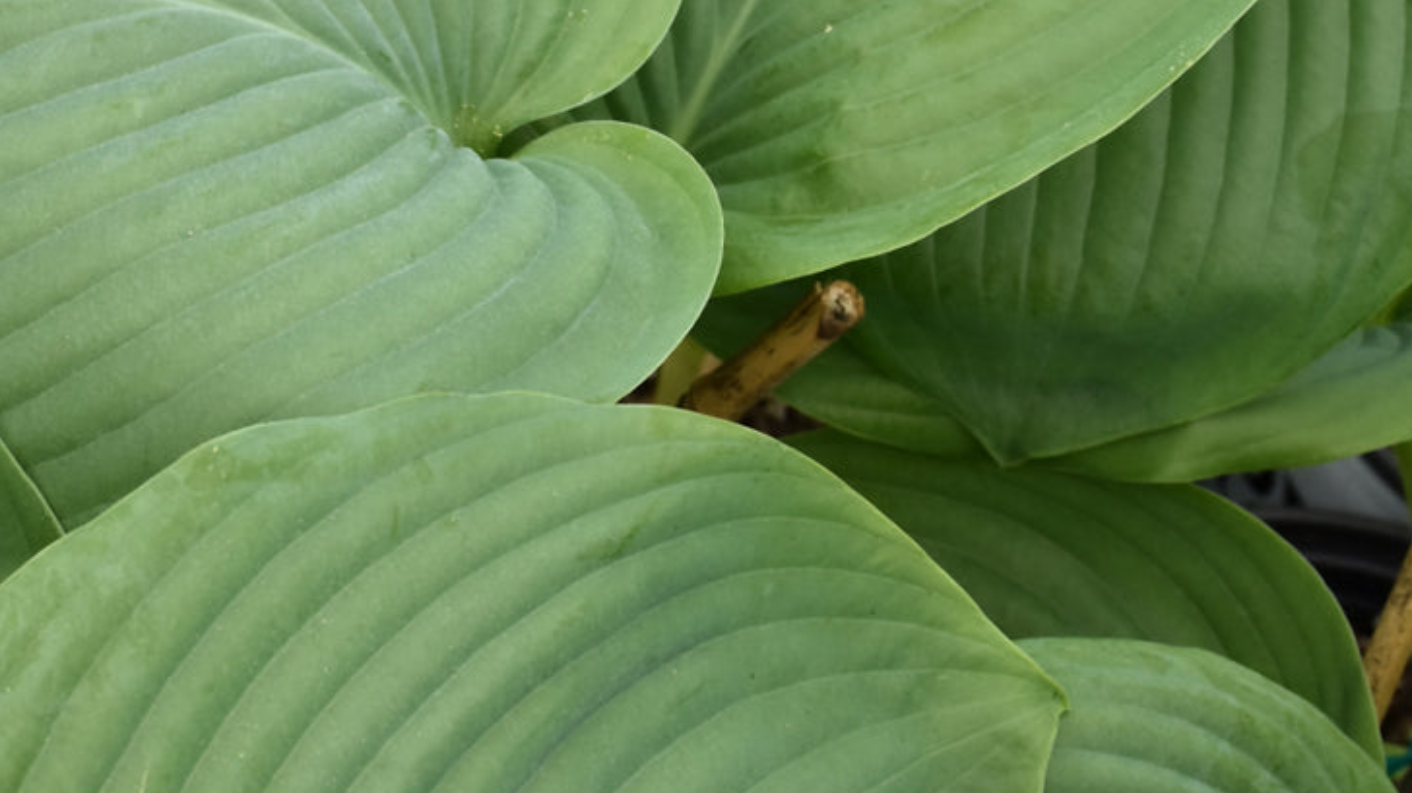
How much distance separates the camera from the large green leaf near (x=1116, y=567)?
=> ~75.8 centimetres
